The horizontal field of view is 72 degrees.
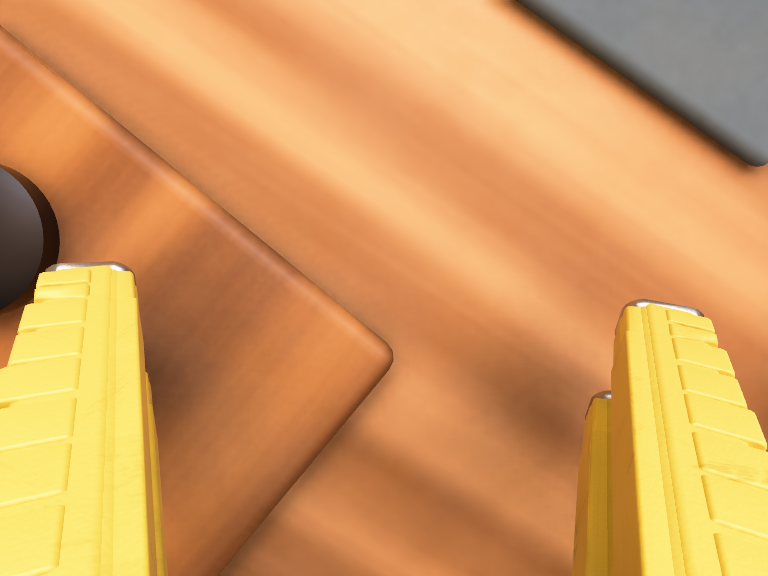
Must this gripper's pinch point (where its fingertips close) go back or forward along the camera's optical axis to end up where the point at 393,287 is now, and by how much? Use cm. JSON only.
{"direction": "forward", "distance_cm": 2.4}

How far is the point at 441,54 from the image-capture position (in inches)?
6.57

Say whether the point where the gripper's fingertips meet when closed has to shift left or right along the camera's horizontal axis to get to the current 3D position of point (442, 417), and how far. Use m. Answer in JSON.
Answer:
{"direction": "right", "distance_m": 0.020}

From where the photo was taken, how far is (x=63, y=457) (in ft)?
0.244

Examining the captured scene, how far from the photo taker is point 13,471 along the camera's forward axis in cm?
7.1

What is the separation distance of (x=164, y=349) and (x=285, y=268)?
0.042 meters

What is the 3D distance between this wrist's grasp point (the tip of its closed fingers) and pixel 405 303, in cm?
2.8

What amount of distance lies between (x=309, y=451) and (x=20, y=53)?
0.141 metres

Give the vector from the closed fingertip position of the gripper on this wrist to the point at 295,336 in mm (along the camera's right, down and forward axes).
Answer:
(-25, -2, 11)

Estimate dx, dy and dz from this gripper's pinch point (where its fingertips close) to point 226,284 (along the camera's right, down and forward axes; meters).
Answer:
(-0.045, -0.018, 0.009)

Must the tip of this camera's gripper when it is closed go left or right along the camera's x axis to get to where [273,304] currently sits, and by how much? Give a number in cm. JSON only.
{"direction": "left", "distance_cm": 3.1}

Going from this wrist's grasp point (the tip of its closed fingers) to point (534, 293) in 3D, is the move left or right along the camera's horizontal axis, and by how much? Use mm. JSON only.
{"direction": "right", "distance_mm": 50}

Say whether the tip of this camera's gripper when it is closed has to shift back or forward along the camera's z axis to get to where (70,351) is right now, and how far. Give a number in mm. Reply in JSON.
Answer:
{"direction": "back", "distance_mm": 50}

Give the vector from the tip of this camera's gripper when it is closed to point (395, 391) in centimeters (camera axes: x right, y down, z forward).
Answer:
(0.5, 1.7, 2.5)

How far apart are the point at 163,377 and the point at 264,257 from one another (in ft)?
0.150

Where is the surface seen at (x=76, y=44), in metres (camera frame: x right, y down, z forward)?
(-0.093, -0.074, 0.160)

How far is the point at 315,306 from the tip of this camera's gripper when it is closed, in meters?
0.025

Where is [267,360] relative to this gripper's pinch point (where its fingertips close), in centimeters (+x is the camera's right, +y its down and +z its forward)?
(-3.3, 0.5, 1.1)

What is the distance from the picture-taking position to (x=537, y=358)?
173 mm

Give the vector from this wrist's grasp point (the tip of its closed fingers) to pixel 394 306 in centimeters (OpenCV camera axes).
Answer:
(0.5, -1.1, 2.4)
